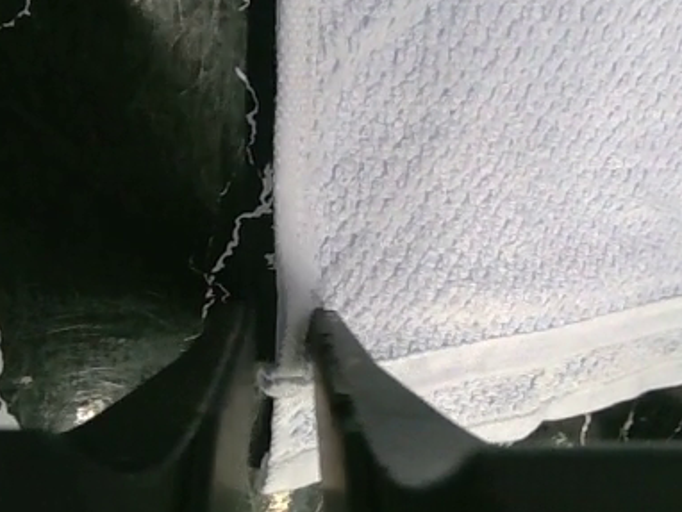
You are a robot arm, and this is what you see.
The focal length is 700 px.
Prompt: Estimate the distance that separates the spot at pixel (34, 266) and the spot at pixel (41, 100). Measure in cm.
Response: 3.2

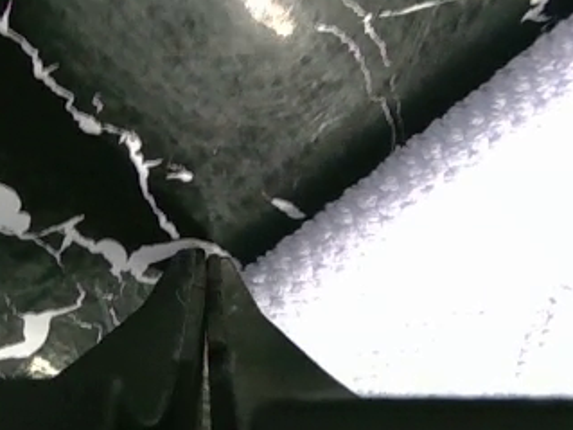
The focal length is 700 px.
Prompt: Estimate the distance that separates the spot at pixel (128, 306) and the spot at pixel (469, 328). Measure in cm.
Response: 9.6

